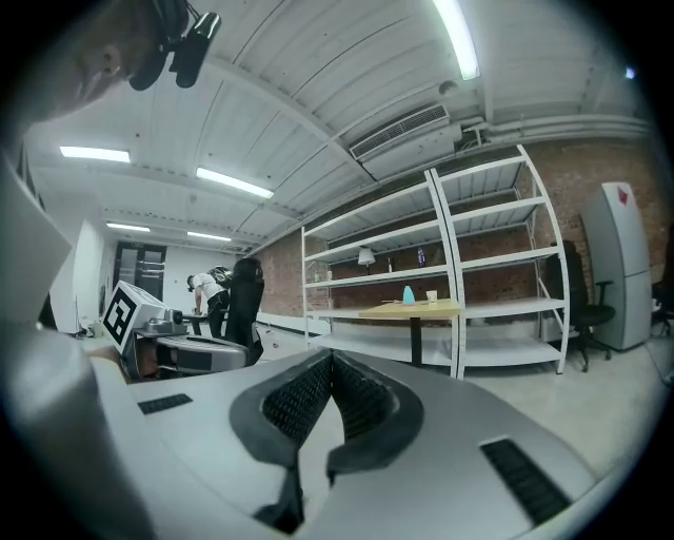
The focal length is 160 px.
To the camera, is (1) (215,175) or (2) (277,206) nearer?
(1) (215,175)

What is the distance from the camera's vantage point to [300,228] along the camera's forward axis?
3731 millimetres

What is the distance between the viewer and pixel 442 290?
172.1cm

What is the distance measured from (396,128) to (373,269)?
191.1cm

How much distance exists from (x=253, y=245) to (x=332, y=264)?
386.1cm

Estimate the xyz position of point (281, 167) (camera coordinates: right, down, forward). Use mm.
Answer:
(-830, -1648, 2205)

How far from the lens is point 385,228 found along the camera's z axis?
227.7 centimetres

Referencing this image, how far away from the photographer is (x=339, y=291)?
9.189 ft

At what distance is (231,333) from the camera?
1045mm

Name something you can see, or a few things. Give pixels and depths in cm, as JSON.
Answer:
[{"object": "wooden pedestal table", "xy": [417, 310], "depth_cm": 80.1}]

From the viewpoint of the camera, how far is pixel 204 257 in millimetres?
4773

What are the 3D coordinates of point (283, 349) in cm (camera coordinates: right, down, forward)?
(-80.3, 126.6, 234.1)

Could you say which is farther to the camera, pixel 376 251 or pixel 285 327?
pixel 285 327

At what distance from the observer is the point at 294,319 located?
11.674 feet

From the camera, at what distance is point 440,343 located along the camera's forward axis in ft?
5.016

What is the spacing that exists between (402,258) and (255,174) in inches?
106.20

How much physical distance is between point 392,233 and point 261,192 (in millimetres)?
2083

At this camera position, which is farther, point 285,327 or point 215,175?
point 285,327
